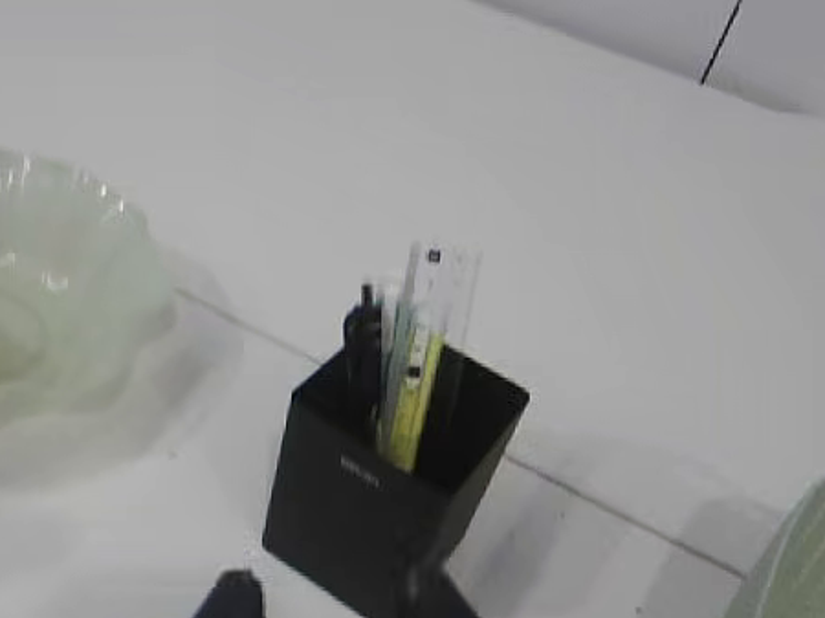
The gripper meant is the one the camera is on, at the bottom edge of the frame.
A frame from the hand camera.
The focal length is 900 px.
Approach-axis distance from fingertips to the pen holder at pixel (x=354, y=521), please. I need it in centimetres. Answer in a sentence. The axial distance from the jaws to the pen holder at pixel (x=354, y=521) is 21.2 centimetres.
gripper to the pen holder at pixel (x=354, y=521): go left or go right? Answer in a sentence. To reach the pen holder at pixel (x=354, y=521), the hand has to go right.
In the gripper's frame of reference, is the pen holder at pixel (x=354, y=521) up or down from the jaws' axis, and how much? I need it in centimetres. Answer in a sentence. In the tool frame, the vertical correction needed to align with the pen holder at pixel (x=354, y=521) is 12.1 centimetres down.
